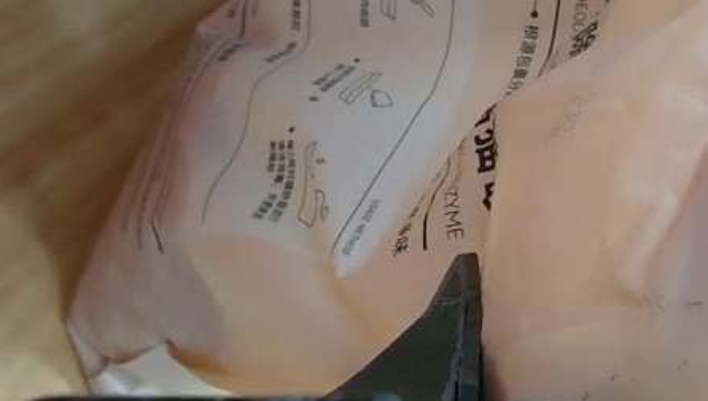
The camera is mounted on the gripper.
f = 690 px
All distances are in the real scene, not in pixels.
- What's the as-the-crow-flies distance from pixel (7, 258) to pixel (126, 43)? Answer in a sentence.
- The estimated distance from pixel (126, 43) to pixel (7, 258) is 9.3 cm.
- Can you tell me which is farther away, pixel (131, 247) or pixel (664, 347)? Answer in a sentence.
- Of pixel (131, 247) and pixel (664, 347), the more remote from the camera is pixel (131, 247).
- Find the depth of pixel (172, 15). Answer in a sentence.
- Pixel (172, 15) sits 31.1 cm from the camera.
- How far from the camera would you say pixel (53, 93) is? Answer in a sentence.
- The distance between the lens and pixel (53, 93) is 27.8 cm.
